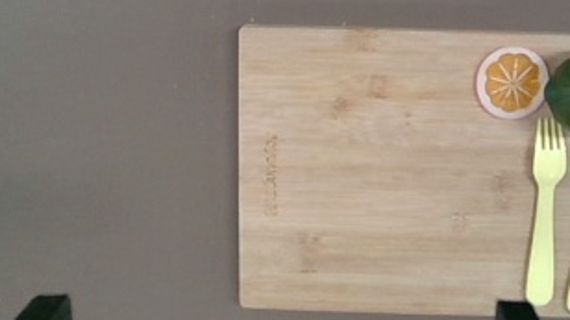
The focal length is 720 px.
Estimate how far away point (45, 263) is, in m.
0.613
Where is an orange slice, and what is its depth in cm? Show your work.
Location: (511, 76)
Edge pixels: (511, 47), (511, 119)
Size in the image = 119 - 47 = 72 px
Physical size ≈ 5.7 cm
Depth = focal length * physical size / size in the image = 720 * 5.7 / 72 = 57.0 cm
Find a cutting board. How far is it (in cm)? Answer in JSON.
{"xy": [389, 193], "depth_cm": 57.9}
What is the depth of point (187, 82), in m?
0.583
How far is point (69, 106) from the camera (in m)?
0.590
